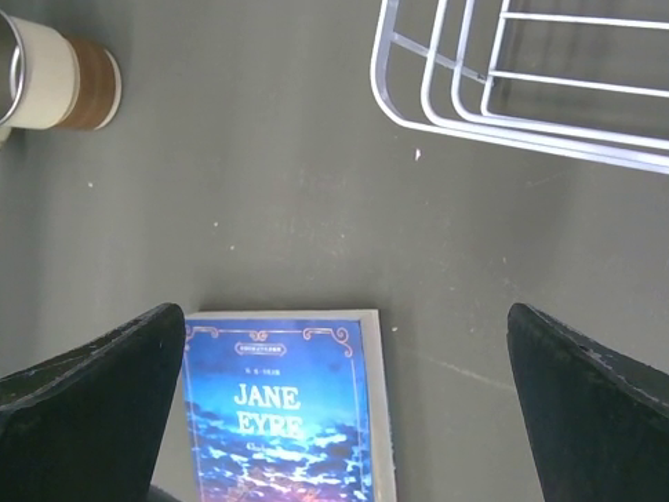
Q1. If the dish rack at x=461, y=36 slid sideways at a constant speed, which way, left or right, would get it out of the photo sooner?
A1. right

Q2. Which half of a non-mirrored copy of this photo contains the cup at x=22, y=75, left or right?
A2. left

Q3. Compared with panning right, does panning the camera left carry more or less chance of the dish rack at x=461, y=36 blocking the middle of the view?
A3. less

